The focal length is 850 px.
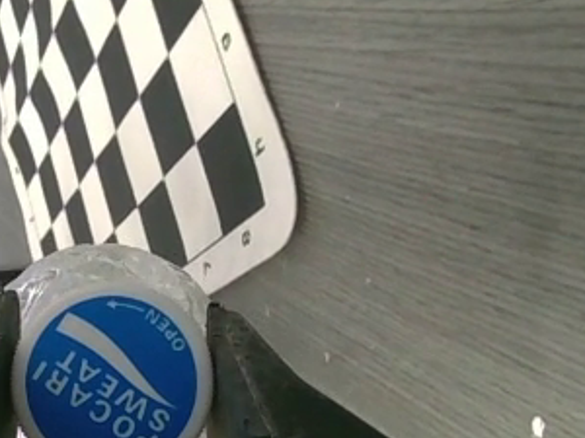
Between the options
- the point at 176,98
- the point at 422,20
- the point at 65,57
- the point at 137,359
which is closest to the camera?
the point at 137,359

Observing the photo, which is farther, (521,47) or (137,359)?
(521,47)

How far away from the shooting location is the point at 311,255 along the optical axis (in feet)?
0.861

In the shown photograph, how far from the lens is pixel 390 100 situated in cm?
21.9

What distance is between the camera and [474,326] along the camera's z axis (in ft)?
0.682

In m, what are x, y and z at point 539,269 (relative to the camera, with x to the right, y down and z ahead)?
(0.050, 0.011, 0.188)

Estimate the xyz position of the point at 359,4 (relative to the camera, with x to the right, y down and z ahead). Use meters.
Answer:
(0.016, -0.055, 0.222)

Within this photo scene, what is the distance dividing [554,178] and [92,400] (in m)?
0.106

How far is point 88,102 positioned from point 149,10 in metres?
0.093

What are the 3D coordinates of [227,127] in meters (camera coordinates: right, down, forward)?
(-0.023, -0.031, 0.291)

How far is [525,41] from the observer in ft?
0.592

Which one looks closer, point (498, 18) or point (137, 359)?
point (137, 359)

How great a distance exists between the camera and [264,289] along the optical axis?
0.949 feet

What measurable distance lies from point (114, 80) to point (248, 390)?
0.957 feet

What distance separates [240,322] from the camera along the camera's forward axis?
13.0 centimetres

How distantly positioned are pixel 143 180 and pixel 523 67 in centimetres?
21.4

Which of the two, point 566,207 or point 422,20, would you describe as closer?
point 566,207

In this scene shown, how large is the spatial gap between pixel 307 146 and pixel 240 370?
0.152 m

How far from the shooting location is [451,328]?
214 millimetres

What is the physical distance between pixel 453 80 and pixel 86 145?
0.259 meters

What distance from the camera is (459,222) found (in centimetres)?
20.6

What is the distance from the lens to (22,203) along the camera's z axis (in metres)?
0.555

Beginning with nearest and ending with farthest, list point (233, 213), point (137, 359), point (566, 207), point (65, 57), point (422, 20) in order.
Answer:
point (137, 359)
point (566, 207)
point (422, 20)
point (233, 213)
point (65, 57)
